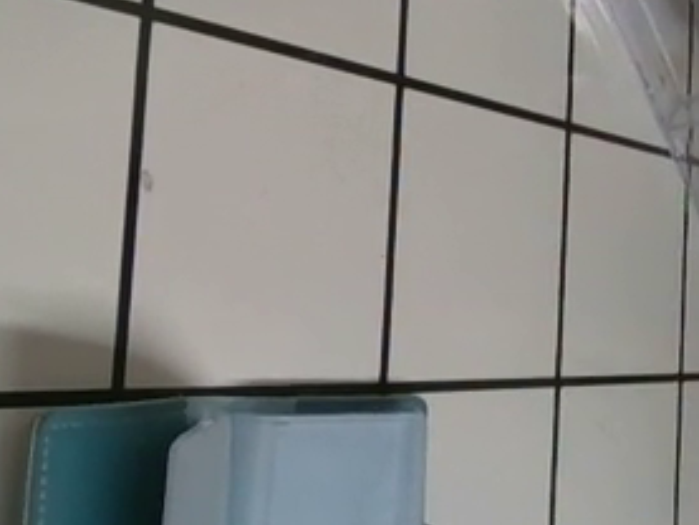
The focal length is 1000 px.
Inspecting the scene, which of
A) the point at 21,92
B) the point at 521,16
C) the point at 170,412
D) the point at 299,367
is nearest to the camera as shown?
the point at 21,92

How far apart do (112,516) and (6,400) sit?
0.120 ft

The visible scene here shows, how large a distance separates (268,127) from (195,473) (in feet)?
0.325

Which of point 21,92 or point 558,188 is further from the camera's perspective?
point 558,188

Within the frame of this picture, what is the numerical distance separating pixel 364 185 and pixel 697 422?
0.811 feet

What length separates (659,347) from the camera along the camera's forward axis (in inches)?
17.85

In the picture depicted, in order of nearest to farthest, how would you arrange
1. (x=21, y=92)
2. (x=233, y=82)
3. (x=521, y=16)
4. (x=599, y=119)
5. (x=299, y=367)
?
(x=21, y=92)
(x=233, y=82)
(x=299, y=367)
(x=521, y=16)
(x=599, y=119)

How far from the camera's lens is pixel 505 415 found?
37.2 cm

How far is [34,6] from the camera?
233 mm

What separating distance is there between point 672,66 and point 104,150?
0.962 ft

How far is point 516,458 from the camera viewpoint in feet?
1.236

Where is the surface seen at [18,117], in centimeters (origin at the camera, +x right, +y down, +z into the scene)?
(-7.9, -3.4, 23.1)

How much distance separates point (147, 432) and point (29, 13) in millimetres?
105

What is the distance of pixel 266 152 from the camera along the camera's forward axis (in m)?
0.287

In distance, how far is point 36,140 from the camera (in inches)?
9.24

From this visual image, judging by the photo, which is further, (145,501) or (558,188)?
(558,188)

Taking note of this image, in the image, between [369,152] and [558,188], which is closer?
[369,152]

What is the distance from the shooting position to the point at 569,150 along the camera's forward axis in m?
0.398

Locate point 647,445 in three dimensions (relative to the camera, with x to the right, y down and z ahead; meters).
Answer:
(0.128, 0.079, 0.447)

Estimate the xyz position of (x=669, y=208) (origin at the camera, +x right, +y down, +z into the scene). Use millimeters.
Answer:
(144, -25, 458)

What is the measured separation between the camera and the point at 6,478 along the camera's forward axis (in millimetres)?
232

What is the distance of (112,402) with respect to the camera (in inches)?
9.93

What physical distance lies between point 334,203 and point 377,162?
0.024m
